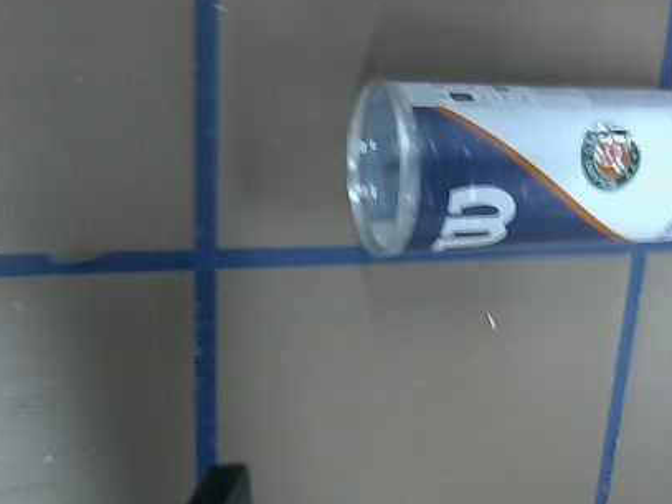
Sideways and up-down adjustment to point the claw at the can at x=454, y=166?
Options: left by 0.4 cm; down by 5.8 cm | left by 0.4 cm; up by 5.8 cm
left by 0.4 cm; up by 5.8 cm
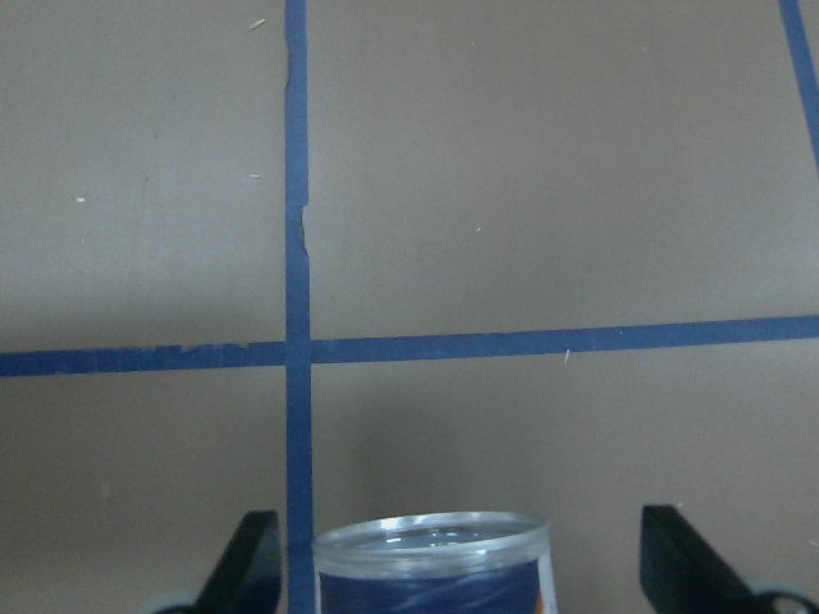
Sideways and up-down adjustment to point the claw at the can?
Left by 0.0 cm; down by 0.7 cm.
